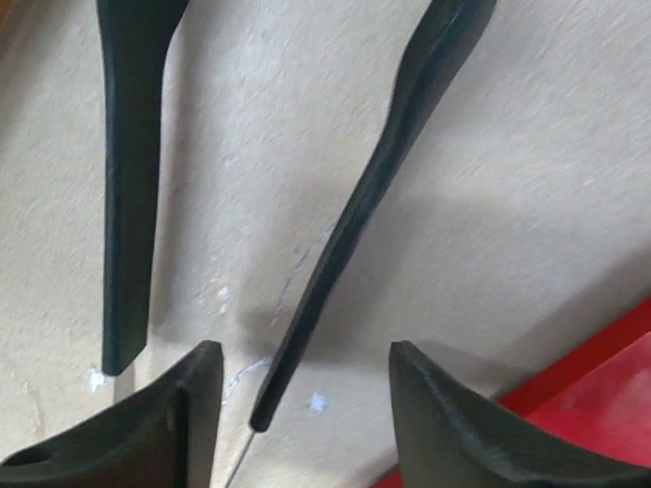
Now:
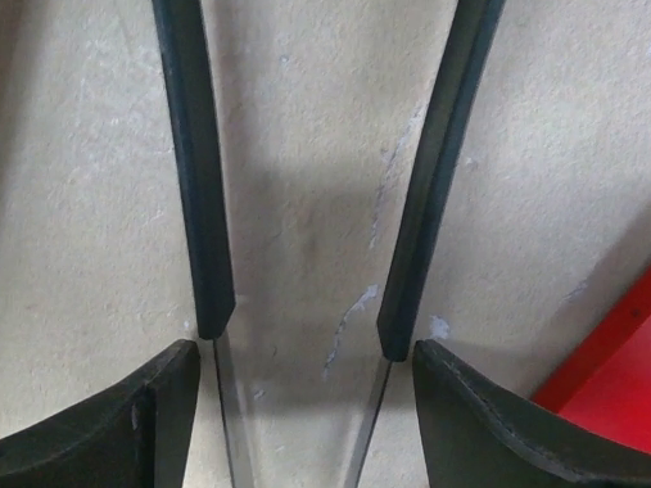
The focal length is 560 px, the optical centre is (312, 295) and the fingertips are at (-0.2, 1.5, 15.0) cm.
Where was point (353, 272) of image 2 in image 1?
[253, 342]
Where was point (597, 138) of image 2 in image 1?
[478, 284]
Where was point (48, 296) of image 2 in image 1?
out of view
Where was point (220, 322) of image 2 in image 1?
[125, 358]
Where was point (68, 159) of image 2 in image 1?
[33, 191]
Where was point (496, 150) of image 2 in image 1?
[390, 274]
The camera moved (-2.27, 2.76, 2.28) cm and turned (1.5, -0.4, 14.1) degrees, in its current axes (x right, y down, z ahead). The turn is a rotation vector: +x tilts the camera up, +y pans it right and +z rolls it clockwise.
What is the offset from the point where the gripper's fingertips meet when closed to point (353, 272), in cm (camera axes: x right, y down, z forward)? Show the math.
Match in image 1: (253, 342)
Lens distortion: small
With the camera's turn undone = (253, 342) rotated by (-1.5, 0.4, -14.1) degrees = (272, 369)
Parallax in y = 369 − 272 = 97 px
Pixels from centre = 369 − 295 = 74 px
Depth = (focal length × move down − pixels from centre × move ahead) ÷ parallax = (560 × 2.76 − 74 × 2.28) ÷ 97 = (1545.6 − 168.72) ÷ 97 = 1376.88 ÷ 97 = 14.2 cm
Right of the camera = (x − centre x) × depth ÷ focal length = (353 − 312) × 14.2 ÷ 560 = 1.0 cm
Down from the camera = (y − centre y) × depth ÷ focal length = (272 − 295) × 14.2 ÷ 560 = -0.6 cm
Offset = (right, down, depth) − fingertips = (1.0, -0.6, 14.2) − (-0.2, 1.5, 15.0) = (1.2, -2.1, -0.8) cm
Between the fingers? no
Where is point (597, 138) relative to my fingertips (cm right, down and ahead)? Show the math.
Match in image 1: (478, 284)
Lens distortion: small
With the camera's turn undone = (478, 284) rotated by (-1.5, 0.4, -14.1) degrees = (476, 258)
Parallax in x = 476 − 597 = -121 px
Pixels from centre = 476 − 312 = 164 px
Depth = (focal length × move right − pixels from centre × move ahead) ÷ parallax = (560 × (-2.27) − 164 × 2.28) ÷ (-121) = (-1271.2 − 373.92) ÷ (-121) = -1645.12 ÷ (-121) = 13.6 cm
Right of the camera = (x − centre x) × depth ÷ focal length = (597 − 312) × 13.6 ÷ 560 = 6.9 cm
Down from the camera = (y − centre y) × depth ÷ focal length = (138 − 295) × 13.6 ÷ 560 = -3.8 cm
Offset = (right, down, depth) − fingertips = (6.9, -3.8, 13.6) − (-0.2, 1.5, 15.0) = (7.1, -5.3, -1.4) cm
Between the fingers? no
